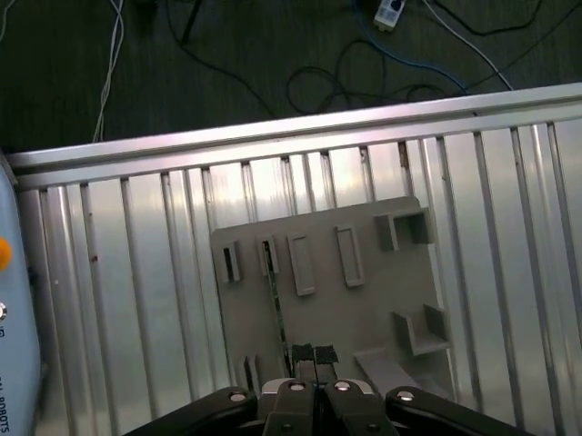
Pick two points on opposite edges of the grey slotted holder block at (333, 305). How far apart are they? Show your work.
Real span: about 20.8 cm
Endpoints: (223, 320), (434, 292)
Span in the image = sqrt((434 - 223)^2 + (320 - 292)^2) = 213 px
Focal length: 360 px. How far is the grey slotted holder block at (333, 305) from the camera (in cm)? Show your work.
Depth = focal length * real span / span in the image = 360 * 20.8 / 213 = 35.2 cm
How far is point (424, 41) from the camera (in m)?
1.23
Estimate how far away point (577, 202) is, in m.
0.37
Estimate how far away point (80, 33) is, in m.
1.18
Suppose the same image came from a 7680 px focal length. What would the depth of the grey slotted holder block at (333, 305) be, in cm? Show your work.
Depth = focal length * real span / span in the image = 7680 * 20.8 / 213 = 750.0 cm
